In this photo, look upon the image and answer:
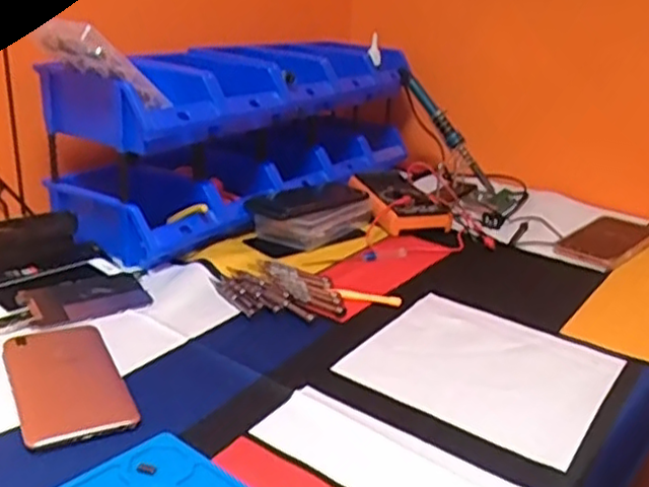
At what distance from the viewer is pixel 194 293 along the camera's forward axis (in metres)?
0.716

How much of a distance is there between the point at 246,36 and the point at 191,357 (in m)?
1.007

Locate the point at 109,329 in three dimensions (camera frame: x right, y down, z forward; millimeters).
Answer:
(-187, 74, 631)

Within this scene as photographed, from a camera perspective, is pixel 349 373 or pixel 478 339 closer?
pixel 349 373

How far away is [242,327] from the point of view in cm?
65.5

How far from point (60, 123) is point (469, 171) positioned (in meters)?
0.564

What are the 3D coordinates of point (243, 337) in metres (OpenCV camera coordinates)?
(-0.071, 0.083, 0.638)

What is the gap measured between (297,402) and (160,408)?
0.101 m

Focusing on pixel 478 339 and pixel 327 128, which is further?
pixel 327 128

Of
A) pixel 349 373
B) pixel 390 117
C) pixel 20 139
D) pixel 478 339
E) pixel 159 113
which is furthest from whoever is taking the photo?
pixel 390 117

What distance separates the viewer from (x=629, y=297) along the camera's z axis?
2.744 feet

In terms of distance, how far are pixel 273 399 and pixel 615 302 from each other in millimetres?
499

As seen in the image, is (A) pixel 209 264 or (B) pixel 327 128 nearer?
(A) pixel 209 264

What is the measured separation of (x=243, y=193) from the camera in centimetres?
93.1

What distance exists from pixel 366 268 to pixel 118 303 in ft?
0.899

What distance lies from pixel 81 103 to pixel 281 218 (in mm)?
247

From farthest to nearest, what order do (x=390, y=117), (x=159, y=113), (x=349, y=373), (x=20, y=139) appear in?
(x=390, y=117)
(x=20, y=139)
(x=159, y=113)
(x=349, y=373)

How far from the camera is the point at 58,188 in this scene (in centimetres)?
79.7

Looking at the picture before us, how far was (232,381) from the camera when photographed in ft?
1.866

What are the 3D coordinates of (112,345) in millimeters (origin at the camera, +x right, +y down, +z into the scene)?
(-177, 85, 607)

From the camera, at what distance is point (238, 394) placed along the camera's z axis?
55.3cm

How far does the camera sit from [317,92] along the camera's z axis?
93.6 cm

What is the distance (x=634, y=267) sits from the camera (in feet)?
2.622
